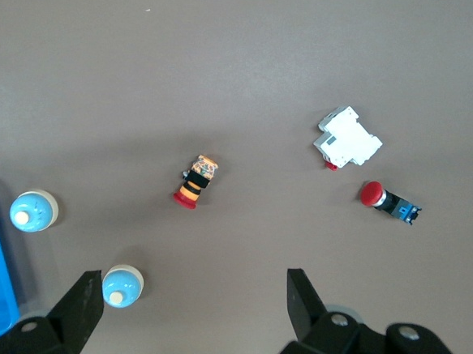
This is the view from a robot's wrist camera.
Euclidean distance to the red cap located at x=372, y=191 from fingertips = 15 inches.
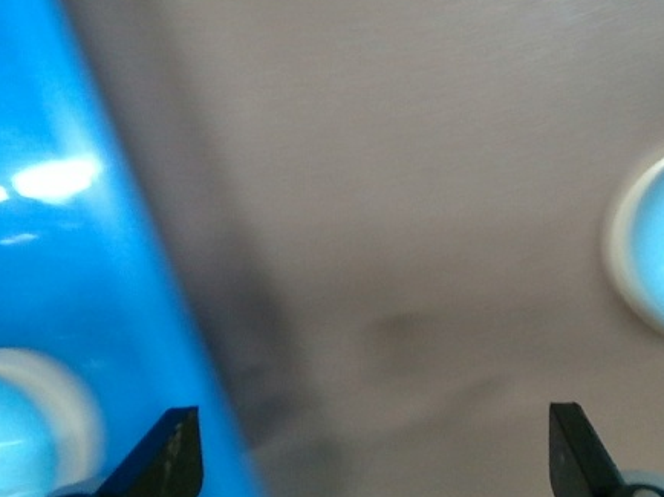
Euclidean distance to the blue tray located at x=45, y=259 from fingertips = 5 inches.
